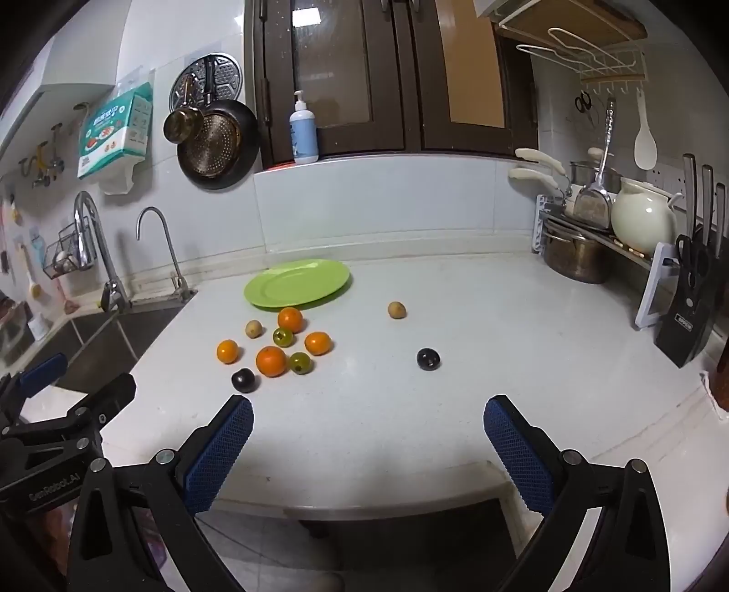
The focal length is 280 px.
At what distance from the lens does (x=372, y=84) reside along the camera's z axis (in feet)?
1.70

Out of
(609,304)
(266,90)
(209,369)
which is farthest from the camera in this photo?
(266,90)

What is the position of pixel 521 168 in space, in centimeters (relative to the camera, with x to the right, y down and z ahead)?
(36.8, -34.9, 53.7)

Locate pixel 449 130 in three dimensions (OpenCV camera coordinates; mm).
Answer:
(203, -461, 579)

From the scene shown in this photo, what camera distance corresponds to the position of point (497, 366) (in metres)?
0.32

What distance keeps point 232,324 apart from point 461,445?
0.41 metres

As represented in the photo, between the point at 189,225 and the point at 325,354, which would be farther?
the point at 189,225

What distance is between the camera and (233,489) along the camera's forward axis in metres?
0.20

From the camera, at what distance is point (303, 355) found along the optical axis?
339 mm

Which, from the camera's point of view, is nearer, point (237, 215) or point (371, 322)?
point (371, 322)

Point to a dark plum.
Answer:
[243, 380]

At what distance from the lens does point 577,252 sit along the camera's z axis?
19.32 inches

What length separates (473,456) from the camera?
0.731 ft

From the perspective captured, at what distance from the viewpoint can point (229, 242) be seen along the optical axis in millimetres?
641

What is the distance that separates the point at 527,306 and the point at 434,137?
18.44 inches

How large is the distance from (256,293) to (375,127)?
48.2cm

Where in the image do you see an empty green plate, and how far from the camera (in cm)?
(297,283), 57.0 cm

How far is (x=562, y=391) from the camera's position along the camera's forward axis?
10.58 inches

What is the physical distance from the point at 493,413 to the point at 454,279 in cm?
48.1
